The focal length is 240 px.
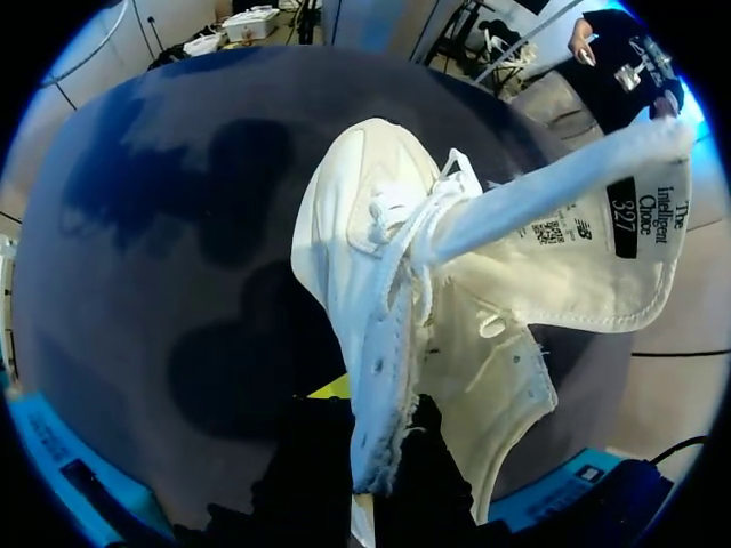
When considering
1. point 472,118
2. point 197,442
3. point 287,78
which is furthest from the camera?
point 472,118

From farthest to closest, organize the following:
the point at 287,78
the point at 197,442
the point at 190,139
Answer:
the point at 287,78 > the point at 190,139 > the point at 197,442

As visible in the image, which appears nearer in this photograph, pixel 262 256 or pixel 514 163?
pixel 262 256

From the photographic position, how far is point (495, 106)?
0.893ft

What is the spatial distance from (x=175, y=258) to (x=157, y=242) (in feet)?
0.10

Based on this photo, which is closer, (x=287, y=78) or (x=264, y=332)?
(x=264, y=332)

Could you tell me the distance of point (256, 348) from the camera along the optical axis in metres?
0.17

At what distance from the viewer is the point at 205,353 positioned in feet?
0.54

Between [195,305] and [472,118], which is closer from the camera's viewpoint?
[195,305]

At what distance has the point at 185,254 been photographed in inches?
6.75

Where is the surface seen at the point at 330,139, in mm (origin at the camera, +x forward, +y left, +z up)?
(209, 32, 138)

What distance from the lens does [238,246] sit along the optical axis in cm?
18.2

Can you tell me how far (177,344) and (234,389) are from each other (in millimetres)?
66

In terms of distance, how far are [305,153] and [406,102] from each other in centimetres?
14.9

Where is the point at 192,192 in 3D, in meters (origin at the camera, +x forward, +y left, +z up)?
(0.178, 0.164, 0.084)

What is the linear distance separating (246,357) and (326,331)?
7.0cm

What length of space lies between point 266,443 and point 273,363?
0.258 ft

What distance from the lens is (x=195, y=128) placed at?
184mm

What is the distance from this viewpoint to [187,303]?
167 mm

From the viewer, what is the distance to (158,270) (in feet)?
0.54

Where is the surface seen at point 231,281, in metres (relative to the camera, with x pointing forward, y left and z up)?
(0.178, 0.108, -0.001)

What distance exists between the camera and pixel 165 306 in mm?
162

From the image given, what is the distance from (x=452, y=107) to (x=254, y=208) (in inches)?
11.09
